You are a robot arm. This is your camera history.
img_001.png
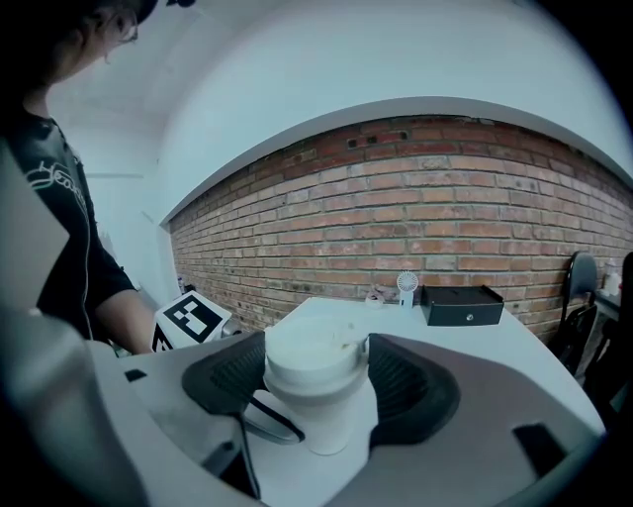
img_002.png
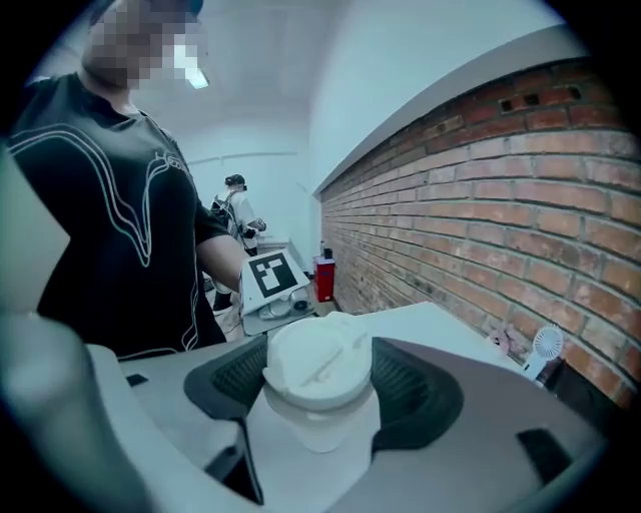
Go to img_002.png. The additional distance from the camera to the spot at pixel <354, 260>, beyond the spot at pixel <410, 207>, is 62.1cm.
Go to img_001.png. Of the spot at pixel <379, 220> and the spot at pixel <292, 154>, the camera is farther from the spot at pixel <292, 154>.
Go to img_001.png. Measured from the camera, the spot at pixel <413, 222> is 44.6cm away.
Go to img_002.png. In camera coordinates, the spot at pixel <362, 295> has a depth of 107.7cm.
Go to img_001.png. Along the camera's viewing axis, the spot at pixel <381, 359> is 7.2cm out.
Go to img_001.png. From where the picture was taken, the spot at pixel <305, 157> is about 56.9cm away.
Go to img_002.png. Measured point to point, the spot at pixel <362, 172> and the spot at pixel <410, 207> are 53.4cm apart.
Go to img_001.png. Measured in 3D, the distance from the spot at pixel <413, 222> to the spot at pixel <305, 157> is 50.3cm.
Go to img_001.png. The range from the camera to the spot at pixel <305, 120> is 39.8cm.
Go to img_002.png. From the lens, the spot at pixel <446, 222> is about 40.5cm away.
